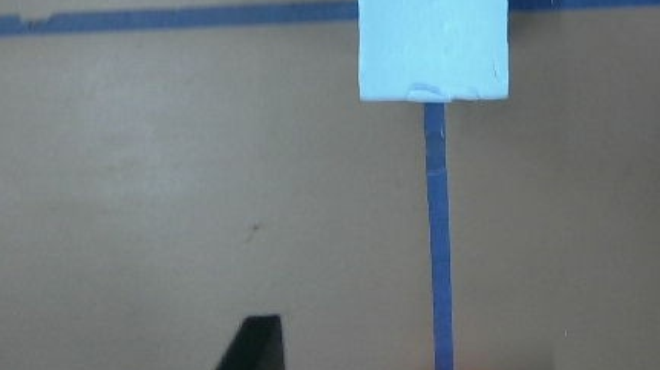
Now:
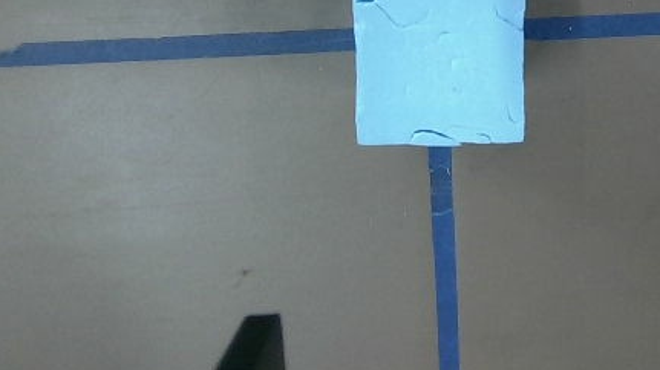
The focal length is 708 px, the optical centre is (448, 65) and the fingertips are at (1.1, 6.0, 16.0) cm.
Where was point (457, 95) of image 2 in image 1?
[449, 54]
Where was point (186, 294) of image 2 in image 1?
[201, 248]
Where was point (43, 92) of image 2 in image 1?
[74, 58]
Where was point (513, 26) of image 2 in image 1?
out of view
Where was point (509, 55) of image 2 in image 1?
[494, 17]
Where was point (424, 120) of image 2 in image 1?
[420, 76]
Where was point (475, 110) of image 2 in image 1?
[464, 68]
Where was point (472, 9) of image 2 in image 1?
out of view
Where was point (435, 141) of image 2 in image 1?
[430, 98]
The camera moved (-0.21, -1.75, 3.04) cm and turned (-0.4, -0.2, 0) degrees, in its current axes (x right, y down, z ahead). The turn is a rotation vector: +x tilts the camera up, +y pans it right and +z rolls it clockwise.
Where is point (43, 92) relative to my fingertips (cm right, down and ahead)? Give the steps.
In image 1: (74, 58)
Lens distortion: small
Corrected for the turn = (74, 58) rotated by (0.4, 0.2, 0) degrees = (77, 53)
Disparity in y = 53 - 92 = -39 px
Pixels from centre = 53 - 65 = -12 px
Depth = (focal length × move down - pixels from centre × move ahead) / disparity = (708 × (-1.75) - (-12) × 3.04) / (-39) = (-1239 - (-36.48)) / (-39) = -1202.52 / (-39) = 30.8 cm
Right of the camera = (x - centre x) × depth / focal length = (43 - 448) × 30.8 / 708 = -17.6 cm
Down from the camera = (y - centre y) × depth / focal length = (92 - 65) × 30.8 / 708 = 1.2 cm
Offset = (right, down, depth) - fingertips = (-17.6, 1.2, 30.8) - (1.1, 6.0, 16.0) = (-18.7, -4.8, 14.8) cm
Is that point where the fingertips would close? no
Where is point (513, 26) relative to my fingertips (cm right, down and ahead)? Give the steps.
In image 1: out of view, so can't triangulate
Depth ≈ 24.0 cm
Right of the camera = (x - centre x) × depth / focal length = (513 - 448) × 24.0 / 708 = 2.2 cm
Down from the camera = (y - centre y) × depth / focal length = (26 - 65) × 24.0 / 708 = -1.3 cm
Offset = (right, down, depth) - fingertips = (2.2, -1.3, 24.0) - (1.1, 6.0, 16.0) = (1.1, -7.3, 8.0) cm
Is that point where the fingertips would close? no
